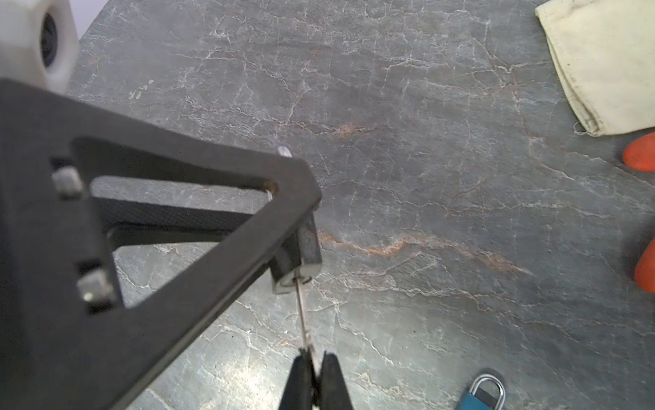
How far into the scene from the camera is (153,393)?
10.24 inches

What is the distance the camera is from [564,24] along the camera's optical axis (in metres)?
0.272

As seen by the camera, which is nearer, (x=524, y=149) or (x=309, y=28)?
(x=524, y=149)

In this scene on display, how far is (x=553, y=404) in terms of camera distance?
21.2cm

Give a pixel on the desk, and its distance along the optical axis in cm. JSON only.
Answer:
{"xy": [435, 80], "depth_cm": 29.0}

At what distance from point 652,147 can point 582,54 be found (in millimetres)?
91

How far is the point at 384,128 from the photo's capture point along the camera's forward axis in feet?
0.941

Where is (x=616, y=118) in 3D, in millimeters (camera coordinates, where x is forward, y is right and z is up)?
(247, 225, 63)

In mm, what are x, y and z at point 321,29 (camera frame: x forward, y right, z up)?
(332, -7, 182)

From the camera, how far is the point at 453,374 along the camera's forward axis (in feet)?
0.743

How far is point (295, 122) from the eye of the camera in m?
0.306

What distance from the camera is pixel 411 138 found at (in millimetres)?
280

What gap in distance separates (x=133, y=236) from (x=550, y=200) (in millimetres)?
281

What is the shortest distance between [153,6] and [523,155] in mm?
475

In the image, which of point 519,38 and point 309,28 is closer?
point 519,38

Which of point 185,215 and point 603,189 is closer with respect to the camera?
point 185,215

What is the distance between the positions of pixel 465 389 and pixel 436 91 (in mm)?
232

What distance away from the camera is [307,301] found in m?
0.258

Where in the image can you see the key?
[304,318]
